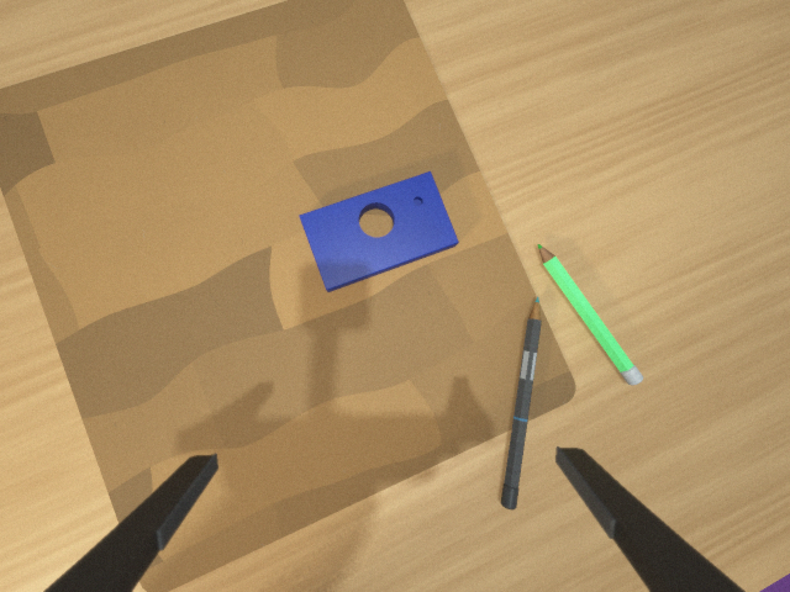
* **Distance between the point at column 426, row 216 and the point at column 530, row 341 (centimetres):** 10.5 centimeters
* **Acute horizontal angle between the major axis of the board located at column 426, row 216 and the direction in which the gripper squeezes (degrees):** 20 degrees
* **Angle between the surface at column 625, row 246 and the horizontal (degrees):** 0 degrees
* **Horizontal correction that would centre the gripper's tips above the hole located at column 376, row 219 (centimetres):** 11.2 centimeters
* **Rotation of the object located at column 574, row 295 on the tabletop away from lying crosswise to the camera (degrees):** 55 degrees
